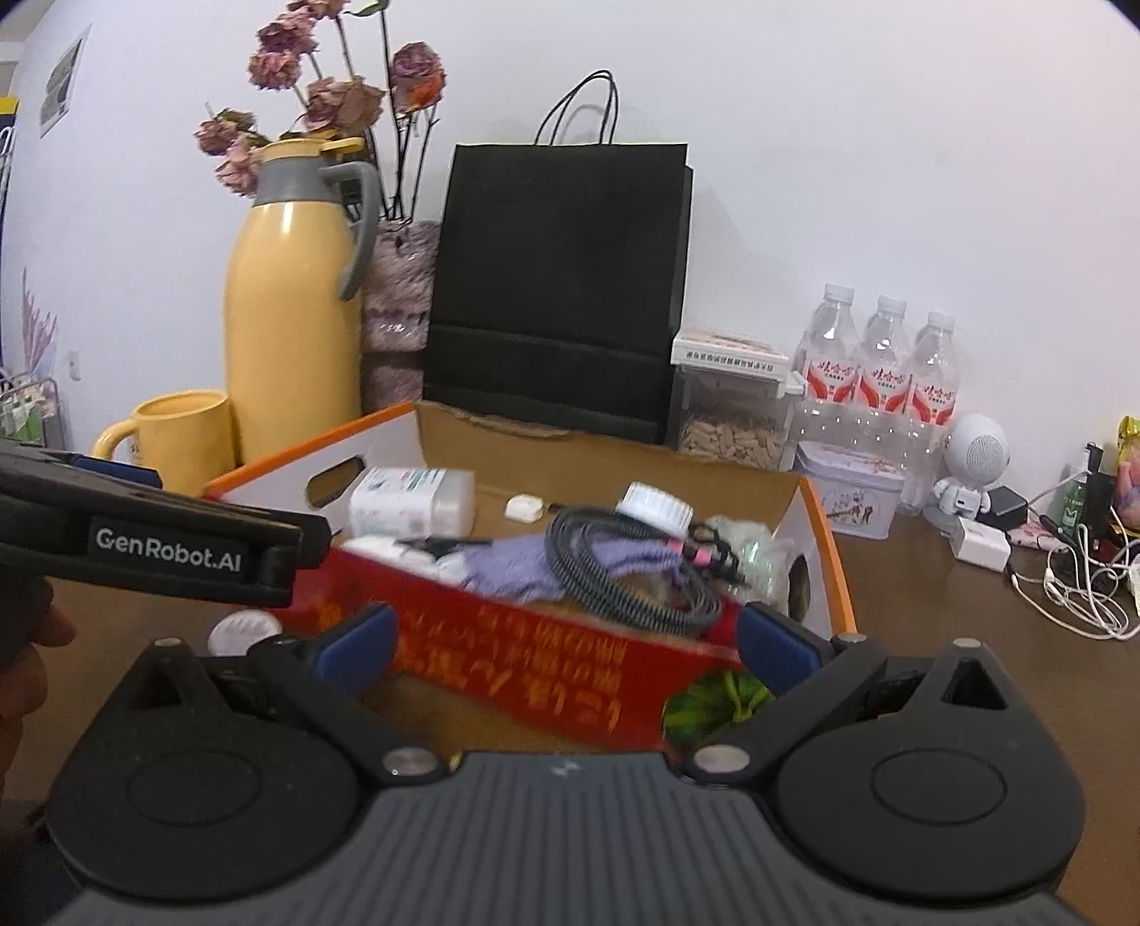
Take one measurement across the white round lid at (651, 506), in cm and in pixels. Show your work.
Real size ≈ 3.6 cm
Endpoints: (625, 494), (689, 523)
Apparent size = sqrt((689 - 625)^2 + (523 - 494)^2) = 70 px
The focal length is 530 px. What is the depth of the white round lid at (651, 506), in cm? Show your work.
Distance = focal length * real size / apparent size = 530 * 3.6 / 70 = 27.3 cm
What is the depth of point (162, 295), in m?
0.791
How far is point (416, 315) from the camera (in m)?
0.532
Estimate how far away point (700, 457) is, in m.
0.379
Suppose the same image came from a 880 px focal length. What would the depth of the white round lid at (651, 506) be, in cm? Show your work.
Distance = focal length * real size / apparent size = 880 * 3.6 / 70 = 45.3 cm
